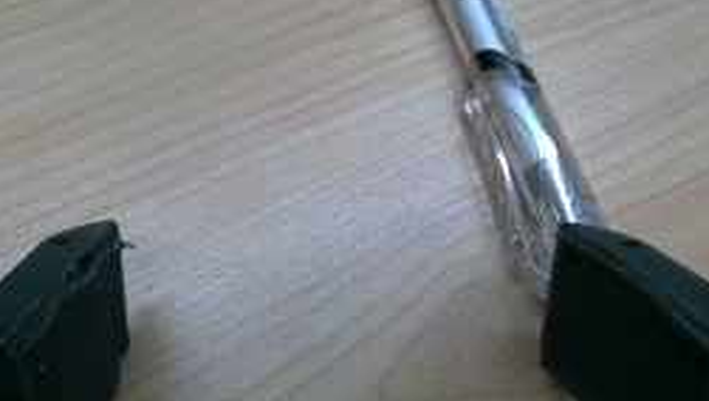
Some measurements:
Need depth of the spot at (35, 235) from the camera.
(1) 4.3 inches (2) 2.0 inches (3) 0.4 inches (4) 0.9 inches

1

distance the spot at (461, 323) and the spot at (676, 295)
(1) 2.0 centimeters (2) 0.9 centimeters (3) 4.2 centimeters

3

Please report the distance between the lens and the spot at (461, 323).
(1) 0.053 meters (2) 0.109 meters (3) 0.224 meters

2

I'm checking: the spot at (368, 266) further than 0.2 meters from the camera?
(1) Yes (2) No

2

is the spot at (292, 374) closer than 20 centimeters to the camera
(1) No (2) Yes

2

